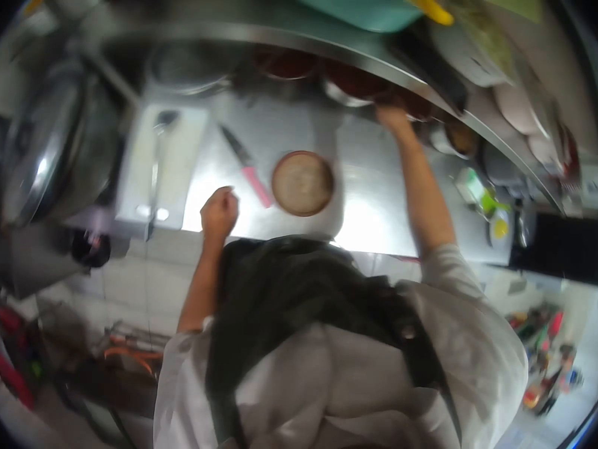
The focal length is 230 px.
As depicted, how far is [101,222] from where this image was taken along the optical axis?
35.43 inches

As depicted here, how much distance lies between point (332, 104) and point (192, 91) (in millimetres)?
402

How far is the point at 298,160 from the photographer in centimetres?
57.3

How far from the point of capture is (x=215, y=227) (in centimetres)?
49.5

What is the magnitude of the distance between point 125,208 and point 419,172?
29.42 inches

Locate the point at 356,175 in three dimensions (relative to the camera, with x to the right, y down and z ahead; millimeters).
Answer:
(436, -368, 1676)

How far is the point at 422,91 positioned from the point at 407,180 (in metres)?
0.183

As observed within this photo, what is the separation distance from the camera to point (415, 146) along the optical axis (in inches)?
15.50

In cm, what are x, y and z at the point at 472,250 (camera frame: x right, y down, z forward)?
(81.6, 11.7, 85.0)

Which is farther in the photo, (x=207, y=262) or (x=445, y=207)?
(x=207, y=262)

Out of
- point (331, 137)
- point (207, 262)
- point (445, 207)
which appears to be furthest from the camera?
point (331, 137)

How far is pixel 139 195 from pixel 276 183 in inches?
14.78

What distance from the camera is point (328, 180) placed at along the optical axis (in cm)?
60.9

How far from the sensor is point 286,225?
61.6 cm

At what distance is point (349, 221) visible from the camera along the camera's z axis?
1.925 m

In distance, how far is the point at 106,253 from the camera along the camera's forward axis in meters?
1.026

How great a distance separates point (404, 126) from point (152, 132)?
1.971 feet

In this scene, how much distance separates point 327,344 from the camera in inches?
7.76

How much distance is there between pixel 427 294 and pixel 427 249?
0.476 feet

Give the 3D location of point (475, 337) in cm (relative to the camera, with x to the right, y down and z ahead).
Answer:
(17.2, 10.9, 15.3)

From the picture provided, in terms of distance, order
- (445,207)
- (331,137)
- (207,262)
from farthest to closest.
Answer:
(331,137) → (207,262) → (445,207)
